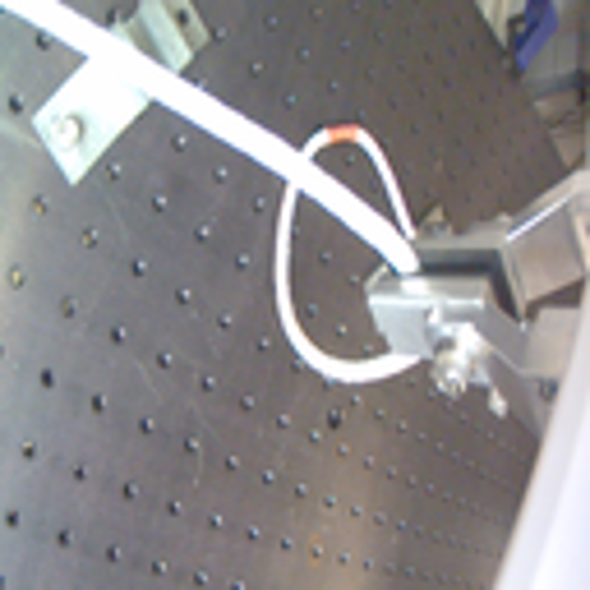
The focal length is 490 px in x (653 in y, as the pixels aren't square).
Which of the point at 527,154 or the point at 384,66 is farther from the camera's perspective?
the point at 527,154

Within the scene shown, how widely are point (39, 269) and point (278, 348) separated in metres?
0.13

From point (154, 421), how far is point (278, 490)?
0.08m

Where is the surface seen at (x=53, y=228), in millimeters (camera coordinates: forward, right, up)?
(196, -104, 23)

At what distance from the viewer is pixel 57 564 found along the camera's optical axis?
196 millimetres

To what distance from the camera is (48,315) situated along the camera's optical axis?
19.5 centimetres

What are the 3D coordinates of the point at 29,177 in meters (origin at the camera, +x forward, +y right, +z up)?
(0.189, -0.113, 0.039)

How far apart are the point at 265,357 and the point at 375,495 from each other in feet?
0.38

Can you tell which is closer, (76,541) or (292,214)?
(76,541)

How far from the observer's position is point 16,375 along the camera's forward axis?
0.613ft

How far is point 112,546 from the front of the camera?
0.21 metres

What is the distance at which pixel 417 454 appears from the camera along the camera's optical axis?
0.34 m

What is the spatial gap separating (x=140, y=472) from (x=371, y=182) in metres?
0.19

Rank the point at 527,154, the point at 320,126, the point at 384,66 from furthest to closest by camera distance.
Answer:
1. the point at 527,154
2. the point at 384,66
3. the point at 320,126

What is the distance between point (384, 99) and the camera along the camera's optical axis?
1.038ft

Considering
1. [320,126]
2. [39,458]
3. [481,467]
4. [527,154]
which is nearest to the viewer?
[39,458]

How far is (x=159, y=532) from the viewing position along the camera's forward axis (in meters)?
0.23

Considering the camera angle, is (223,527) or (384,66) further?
(384,66)

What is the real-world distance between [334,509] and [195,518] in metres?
0.09

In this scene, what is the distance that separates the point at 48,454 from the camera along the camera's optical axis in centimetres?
19.5

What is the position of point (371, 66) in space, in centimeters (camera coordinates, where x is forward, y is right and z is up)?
(30.8, 5.2, 11.5)

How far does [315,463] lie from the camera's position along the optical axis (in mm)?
285

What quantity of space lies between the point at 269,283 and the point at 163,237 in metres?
0.06
